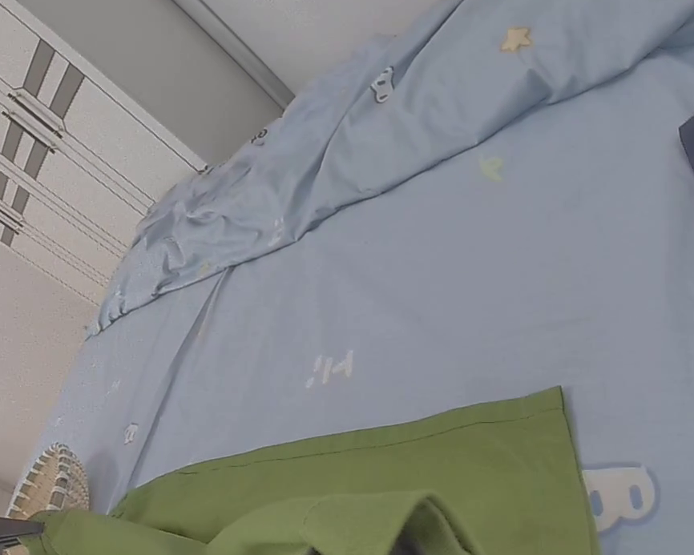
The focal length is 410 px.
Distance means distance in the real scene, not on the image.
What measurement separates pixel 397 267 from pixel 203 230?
0.46 metres

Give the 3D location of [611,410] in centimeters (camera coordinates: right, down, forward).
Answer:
(13.5, 6.5, 18.1)

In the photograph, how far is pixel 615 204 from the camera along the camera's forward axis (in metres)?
0.25

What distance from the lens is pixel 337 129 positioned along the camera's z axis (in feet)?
1.71

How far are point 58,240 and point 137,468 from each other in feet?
5.92

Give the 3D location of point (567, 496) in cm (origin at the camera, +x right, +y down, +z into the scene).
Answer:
(10.5, 10.1, 16.5)

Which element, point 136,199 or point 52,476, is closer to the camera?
point 52,476

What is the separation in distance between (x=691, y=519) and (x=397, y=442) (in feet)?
0.57

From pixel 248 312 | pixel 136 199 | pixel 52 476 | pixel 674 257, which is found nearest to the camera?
pixel 674 257

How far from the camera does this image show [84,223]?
164.0 cm

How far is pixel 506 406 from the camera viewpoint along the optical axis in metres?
0.22

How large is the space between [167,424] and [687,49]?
0.69 metres

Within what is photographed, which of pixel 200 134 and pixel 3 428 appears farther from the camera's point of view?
pixel 3 428

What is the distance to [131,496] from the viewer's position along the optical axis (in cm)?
40.5

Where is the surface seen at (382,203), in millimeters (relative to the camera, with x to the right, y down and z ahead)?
(39, -83, 458)

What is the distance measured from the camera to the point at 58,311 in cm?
221.5

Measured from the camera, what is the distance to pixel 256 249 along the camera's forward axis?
0.60 m

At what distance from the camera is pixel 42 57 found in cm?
101.0

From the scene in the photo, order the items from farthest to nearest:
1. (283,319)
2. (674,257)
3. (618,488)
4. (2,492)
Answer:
(2,492)
(283,319)
(674,257)
(618,488)

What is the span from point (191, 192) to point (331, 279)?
26.94 inches

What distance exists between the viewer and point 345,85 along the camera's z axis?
60.6 cm

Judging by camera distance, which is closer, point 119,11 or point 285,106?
point 119,11

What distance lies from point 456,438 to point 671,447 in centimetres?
11.7
